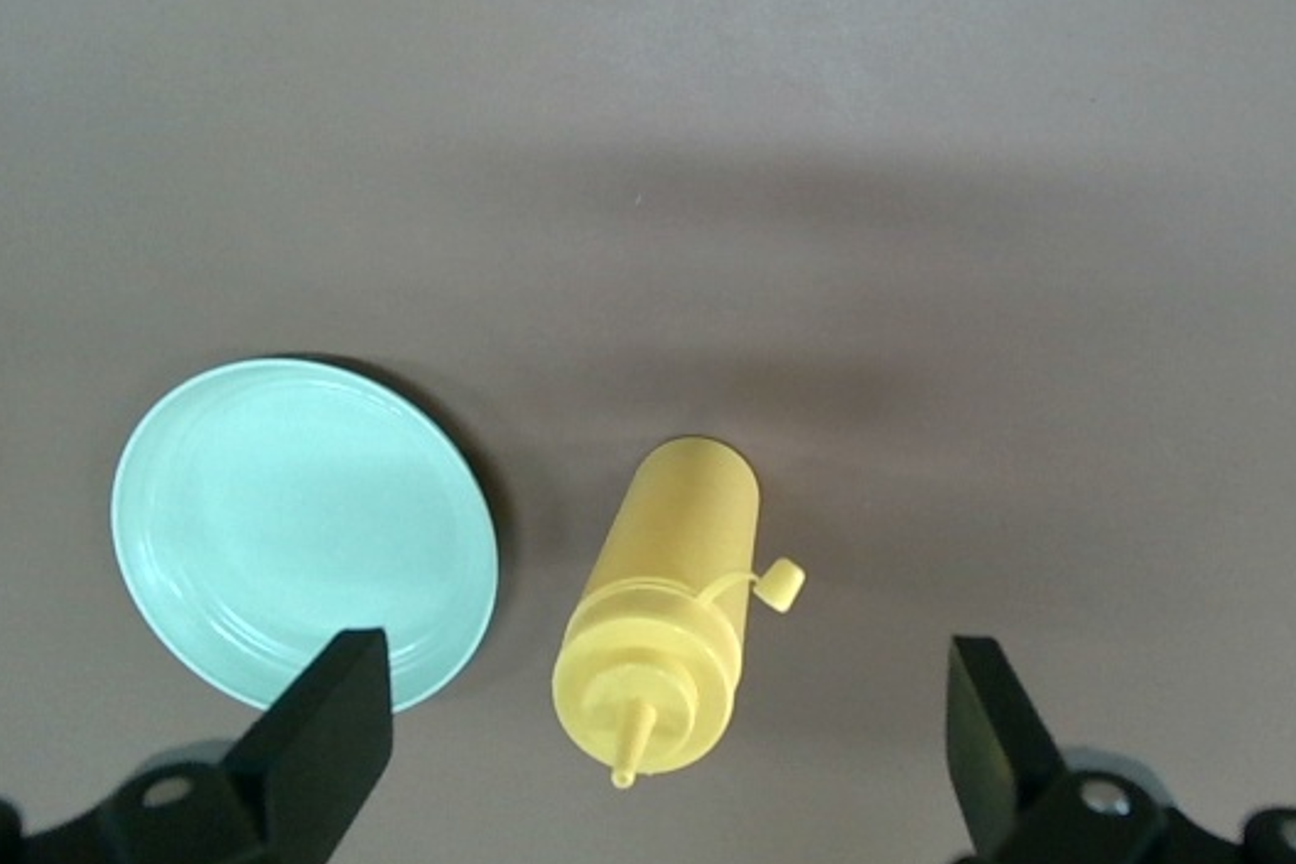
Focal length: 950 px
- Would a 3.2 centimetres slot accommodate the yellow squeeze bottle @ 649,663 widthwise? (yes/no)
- No
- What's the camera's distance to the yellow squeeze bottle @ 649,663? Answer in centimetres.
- About 30.8 centimetres from the camera.
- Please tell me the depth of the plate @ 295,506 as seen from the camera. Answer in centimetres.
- It's about 48.6 centimetres away.
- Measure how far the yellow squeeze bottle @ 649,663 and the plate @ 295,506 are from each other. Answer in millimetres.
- Close to 267 millimetres.
